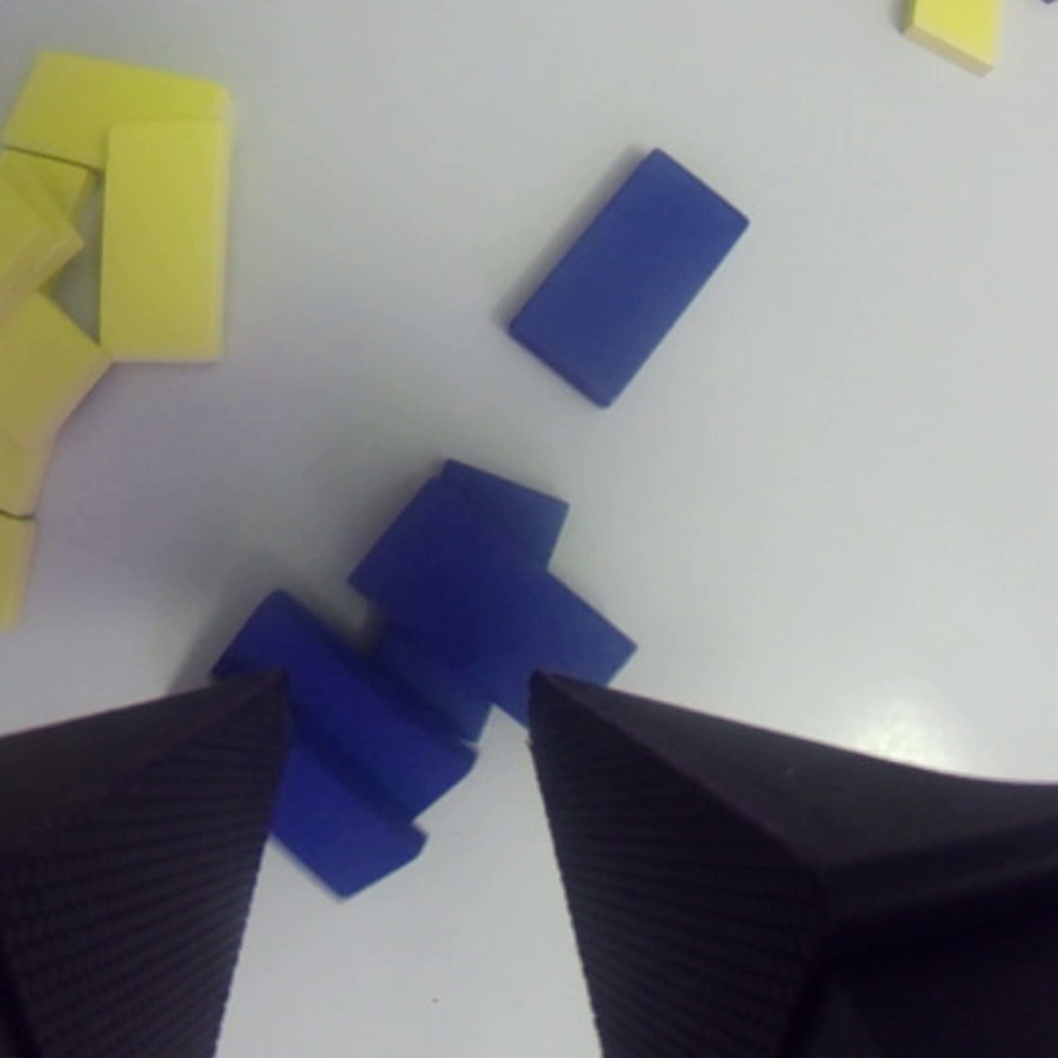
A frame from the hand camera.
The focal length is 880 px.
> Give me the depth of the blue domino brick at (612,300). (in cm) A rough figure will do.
The blue domino brick at (612,300) appears at a camera distance of 14 cm.
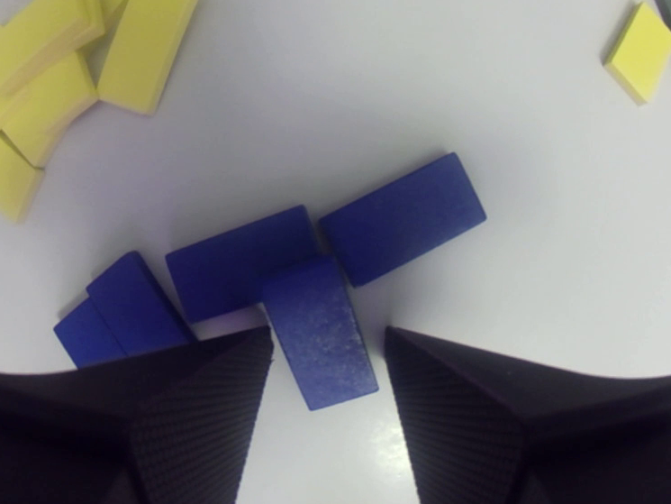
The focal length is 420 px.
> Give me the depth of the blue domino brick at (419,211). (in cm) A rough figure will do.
The blue domino brick at (419,211) appears at a camera distance of 11 cm.
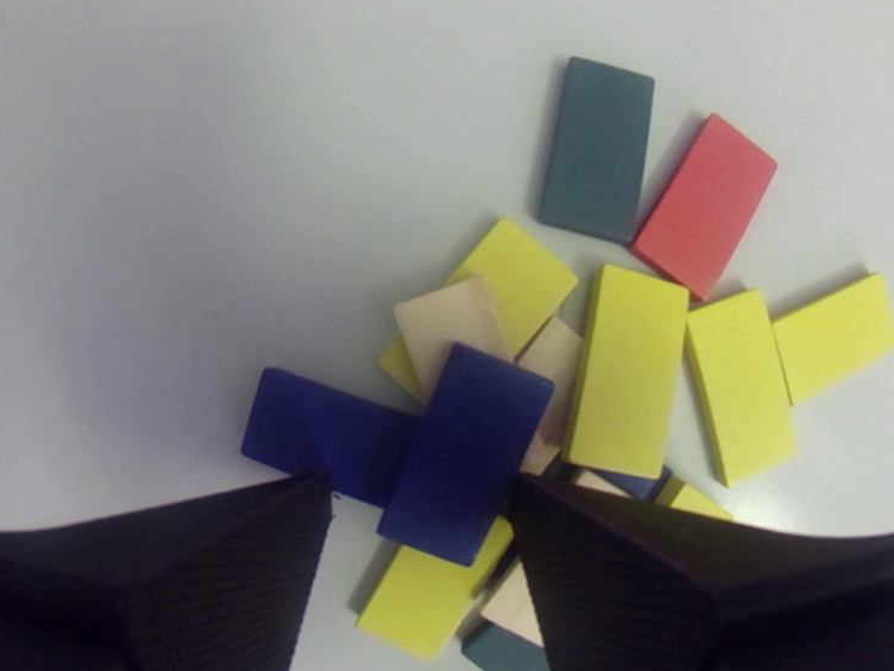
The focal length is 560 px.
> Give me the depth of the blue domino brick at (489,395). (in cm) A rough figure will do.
The blue domino brick at (489,395) appears at a camera distance of 10 cm.
